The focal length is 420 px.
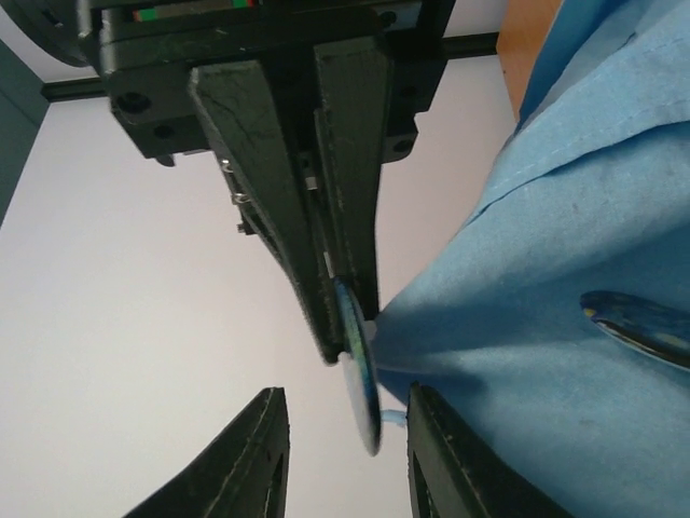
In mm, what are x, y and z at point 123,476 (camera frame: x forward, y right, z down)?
(567, -296, 293)

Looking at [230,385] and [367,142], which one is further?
[230,385]

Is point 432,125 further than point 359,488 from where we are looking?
Yes

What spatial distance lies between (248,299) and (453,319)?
0.571 meters

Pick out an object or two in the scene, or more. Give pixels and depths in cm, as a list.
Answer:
- shirt (561, 270): 10.6 cm
- brooch (361, 378): 8.9 cm

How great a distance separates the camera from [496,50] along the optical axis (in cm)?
77.5

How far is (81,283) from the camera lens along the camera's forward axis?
0.698 m

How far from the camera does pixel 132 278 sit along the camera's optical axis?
69.1 centimetres

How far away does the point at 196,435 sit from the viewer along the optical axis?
0.578m

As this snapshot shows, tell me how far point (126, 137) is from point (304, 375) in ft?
1.939

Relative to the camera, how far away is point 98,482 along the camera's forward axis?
56.7 cm

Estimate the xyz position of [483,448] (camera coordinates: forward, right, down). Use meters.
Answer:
(0.067, 0.023, 0.030)

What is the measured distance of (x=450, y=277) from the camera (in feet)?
0.361

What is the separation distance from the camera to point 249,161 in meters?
0.101

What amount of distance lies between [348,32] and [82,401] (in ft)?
2.272

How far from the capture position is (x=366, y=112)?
104 millimetres

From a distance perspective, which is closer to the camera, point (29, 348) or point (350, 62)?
point (350, 62)

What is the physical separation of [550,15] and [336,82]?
0.581 m
